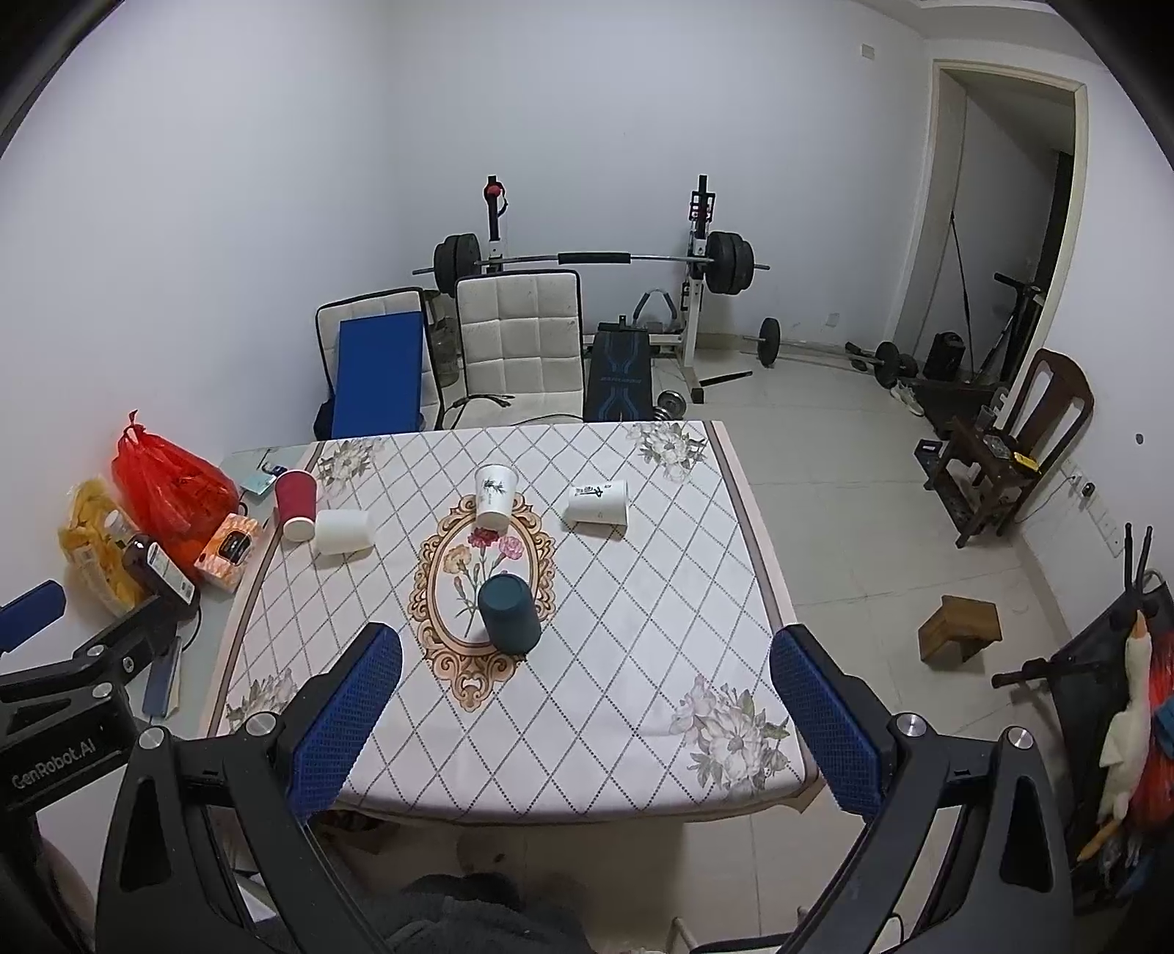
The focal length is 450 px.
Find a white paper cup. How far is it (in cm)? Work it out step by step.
Pixel: (495, 478)
Edges: (495, 531), (496, 464)
Apparent span = √((496 - 495)² + (531 - 464)²) = 67 px
True span ≈ 10.5 cm
Depth = focal length × true span / apparent span = 450 × 10.5 / 67 = 70.5 cm
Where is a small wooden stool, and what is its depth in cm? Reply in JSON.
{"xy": [963, 621], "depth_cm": 106.1}
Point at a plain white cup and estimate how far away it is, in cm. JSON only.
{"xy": [340, 531], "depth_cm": 64.0}
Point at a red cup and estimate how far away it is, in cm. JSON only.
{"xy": [295, 488], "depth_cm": 68.9}
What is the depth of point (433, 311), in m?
2.14
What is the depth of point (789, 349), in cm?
259.6
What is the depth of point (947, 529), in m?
1.59
